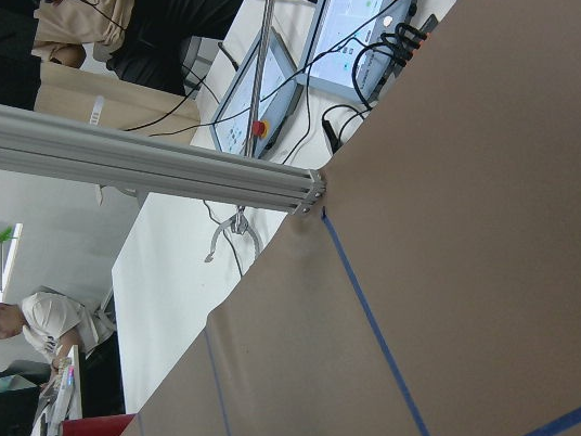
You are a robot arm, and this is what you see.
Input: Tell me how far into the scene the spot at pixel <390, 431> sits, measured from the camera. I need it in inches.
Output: ~21.9 in
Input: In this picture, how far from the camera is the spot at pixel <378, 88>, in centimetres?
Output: ~75.9 cm
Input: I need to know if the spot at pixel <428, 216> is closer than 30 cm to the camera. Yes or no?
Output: no
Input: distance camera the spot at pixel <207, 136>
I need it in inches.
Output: ~50.5 in
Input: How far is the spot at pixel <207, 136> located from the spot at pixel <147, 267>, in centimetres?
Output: ~50.7 cm
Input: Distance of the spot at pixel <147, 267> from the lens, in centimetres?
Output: ~155.3 cm
